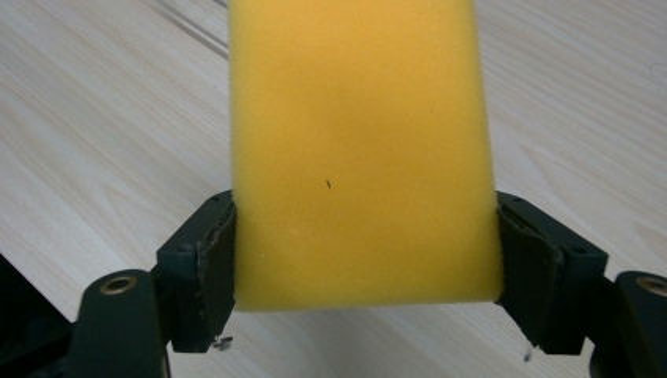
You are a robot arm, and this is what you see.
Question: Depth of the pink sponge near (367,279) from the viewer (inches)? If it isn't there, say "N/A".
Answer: N/A

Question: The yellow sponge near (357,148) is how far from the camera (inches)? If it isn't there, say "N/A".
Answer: 3.4

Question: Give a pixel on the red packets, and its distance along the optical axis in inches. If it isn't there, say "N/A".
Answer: N/A

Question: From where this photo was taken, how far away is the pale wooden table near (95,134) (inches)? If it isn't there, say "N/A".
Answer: 9.1

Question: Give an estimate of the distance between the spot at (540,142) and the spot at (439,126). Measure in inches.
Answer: 7.4

